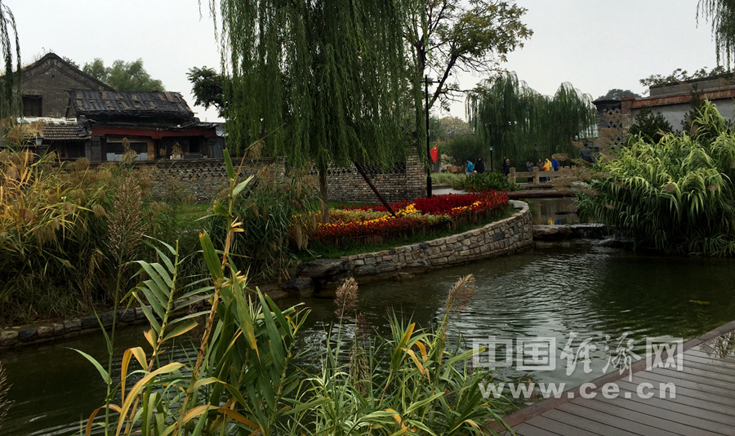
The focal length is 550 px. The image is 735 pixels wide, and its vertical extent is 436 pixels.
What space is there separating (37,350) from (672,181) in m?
11.6

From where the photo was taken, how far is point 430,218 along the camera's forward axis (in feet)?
40.0

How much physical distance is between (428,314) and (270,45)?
20.2 ft

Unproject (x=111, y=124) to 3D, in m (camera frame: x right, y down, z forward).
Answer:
(-13.23, -4.83, 28.38)

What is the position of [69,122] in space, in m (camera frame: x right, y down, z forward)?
(-15.96, -5.13, 29.36)

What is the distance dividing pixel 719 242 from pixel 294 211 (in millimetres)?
8625

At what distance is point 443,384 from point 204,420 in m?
1.87

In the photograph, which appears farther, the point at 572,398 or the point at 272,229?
the point at 272,229

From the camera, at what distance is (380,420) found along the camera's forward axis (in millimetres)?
2576

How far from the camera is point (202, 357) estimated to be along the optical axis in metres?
1.88

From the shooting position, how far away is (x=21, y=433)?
4363 millimetres

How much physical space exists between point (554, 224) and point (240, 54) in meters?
10.7

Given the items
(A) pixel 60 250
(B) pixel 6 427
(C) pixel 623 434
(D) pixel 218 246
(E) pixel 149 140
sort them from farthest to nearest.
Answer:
1. (E) pixel 149 140
2. (D) pixel 218 246
3. (A) pixel 60 250
4. (B) pixel 6 427
5. (C) pixel 623 434

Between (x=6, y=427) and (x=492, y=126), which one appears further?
(x=492, y=126)

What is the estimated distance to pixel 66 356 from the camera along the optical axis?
6.45 meters

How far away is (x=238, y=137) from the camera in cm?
1141

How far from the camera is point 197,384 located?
71.2 inches

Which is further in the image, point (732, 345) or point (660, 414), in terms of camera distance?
point (732, 345)

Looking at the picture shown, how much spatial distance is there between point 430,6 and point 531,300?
18847 mm

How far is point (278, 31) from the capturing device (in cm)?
1065

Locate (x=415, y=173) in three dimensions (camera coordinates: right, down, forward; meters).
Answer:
(1.62, -1.51, 18.64)

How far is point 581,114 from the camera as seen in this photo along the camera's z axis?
113 ft

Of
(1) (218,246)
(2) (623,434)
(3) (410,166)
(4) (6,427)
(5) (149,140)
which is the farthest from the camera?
(5) (149,140)
